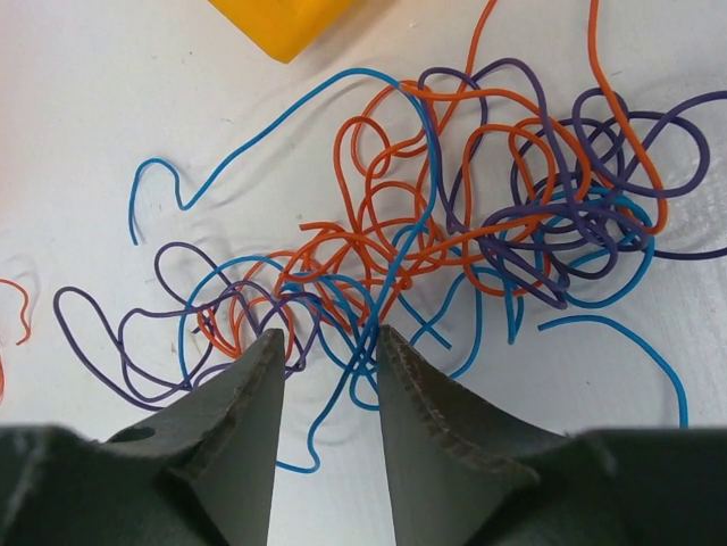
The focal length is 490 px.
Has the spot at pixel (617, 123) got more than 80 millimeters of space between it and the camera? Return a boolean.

True

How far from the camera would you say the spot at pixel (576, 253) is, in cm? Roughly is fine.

15 centimeters

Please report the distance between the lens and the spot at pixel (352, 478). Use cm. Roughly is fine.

20 centimeters

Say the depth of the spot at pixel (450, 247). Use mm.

165 millimeters

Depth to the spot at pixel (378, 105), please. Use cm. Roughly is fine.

18 centimeters

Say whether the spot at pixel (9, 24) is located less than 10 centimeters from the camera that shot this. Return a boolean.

False

